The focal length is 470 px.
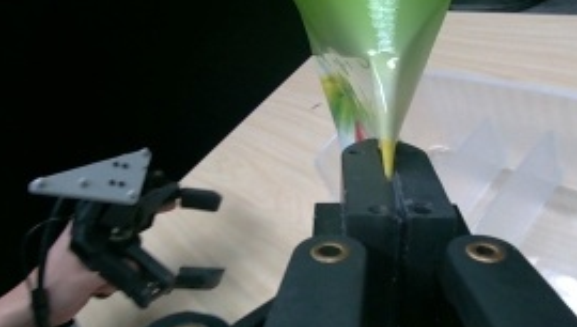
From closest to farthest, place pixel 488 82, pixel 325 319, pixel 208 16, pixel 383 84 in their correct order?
1. pixel 325 319
2. pixel 383 84
3. pixel 488 82
4. pixel 208 16

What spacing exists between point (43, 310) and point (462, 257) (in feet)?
1.439

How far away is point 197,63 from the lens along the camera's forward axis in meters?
1.270

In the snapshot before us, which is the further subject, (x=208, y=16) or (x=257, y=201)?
(x=208, y=16)

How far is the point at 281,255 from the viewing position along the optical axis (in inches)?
18.30

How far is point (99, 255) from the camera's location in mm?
399

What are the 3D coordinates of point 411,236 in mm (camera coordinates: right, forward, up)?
(21, 76, -12)

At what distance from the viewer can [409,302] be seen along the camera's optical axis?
0.079 meters

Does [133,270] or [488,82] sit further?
[133,270]

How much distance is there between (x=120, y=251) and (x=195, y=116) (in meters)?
0.929

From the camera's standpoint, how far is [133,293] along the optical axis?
40.1 centimetres

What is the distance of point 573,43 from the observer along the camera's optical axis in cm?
45.8

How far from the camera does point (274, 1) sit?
134.6 cm

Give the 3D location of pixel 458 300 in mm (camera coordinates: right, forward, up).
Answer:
(25, 65, -20)

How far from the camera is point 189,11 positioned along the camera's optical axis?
121.3cm

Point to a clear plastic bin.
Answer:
(571, 191)

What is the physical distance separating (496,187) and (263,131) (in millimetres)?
342

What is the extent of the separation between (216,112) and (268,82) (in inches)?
7.31
